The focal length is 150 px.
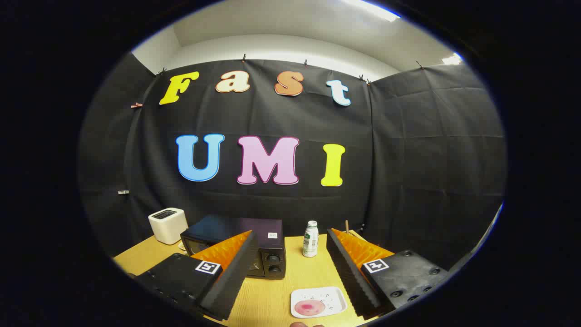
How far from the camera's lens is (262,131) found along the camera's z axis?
0.866 metres

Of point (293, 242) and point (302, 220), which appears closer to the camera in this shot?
point (293, 242)

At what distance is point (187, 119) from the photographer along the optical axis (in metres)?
0.752

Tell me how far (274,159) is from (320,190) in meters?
0.364

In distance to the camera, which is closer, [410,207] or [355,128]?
[410,207]

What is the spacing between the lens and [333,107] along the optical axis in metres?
0.978

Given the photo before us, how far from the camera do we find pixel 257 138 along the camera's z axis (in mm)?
857

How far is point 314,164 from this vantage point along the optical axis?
92.9cm

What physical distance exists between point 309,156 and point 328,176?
197mm

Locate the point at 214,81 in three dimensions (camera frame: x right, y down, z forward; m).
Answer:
(-0.585, -0.737, 0.791)

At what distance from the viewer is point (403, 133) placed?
792 mm

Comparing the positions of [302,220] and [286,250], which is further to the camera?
[302,220]

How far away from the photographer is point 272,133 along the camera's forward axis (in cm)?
87.9

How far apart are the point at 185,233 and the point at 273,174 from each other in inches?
24.27

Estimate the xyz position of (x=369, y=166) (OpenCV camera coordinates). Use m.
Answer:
(0.568, -0.026, 1.026)

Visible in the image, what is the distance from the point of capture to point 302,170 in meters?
0.910

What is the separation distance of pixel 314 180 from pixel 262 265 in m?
0.669

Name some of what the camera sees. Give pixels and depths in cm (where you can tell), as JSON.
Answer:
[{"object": "black toaster oven", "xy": [254, 240]}, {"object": "white toaster", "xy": [168, 225]}, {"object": "white tray", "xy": [317, 302]}, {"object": "thin wooden stick", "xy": [347, 226]}, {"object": "wooden table", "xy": [281, 290]}, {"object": "green label", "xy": [311, 239], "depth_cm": 52.6}]
